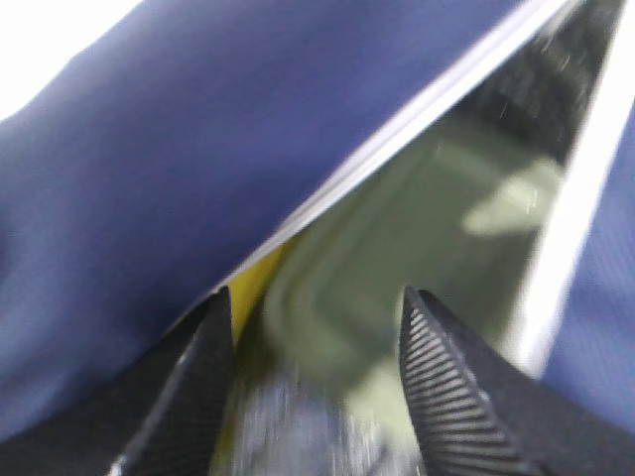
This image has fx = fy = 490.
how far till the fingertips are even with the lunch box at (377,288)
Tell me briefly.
To be level with the lunch box at (377,288), the gripper must still advance 114 mm.
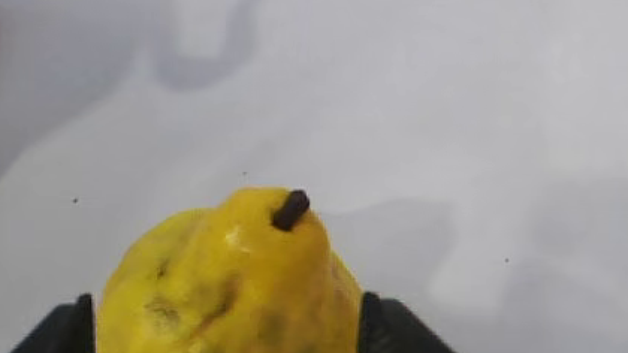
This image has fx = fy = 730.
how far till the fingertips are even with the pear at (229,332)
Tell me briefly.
To be level with the pear at (229,332), the gripper must still advance 28 mm.
